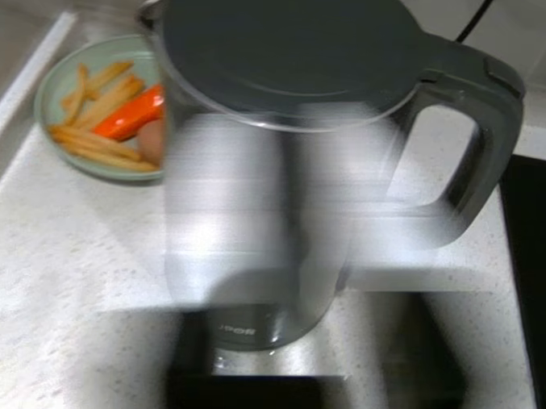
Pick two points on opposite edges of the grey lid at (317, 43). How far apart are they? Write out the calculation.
Actual size: about 12.9 cm
Endpoints: (163, 14), (426, 65)
Apparent size = sqrt((426 - 163)^2 + (65 - 14)^2) = 268 px
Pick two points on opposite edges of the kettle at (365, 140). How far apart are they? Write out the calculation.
Actual size: about 18.5 cm
Endpoints: (165, 163), (521, 123)
Apparent size = sqrt((521 - 165)^2 + (163 - 123)^2) = 358 px
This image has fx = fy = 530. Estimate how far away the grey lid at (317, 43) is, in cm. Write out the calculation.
Distance = focal length * actual size / apparent size = 530 * 12.9 / 268 = 25.5 cm
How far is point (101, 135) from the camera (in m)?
0.49
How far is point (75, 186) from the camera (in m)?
0.47
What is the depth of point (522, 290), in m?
0.44
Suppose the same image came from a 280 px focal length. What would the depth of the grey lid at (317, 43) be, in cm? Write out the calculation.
Distance = focal length * actual size / apparent size = 280 * 12.9 / 268 = 13.5 cm
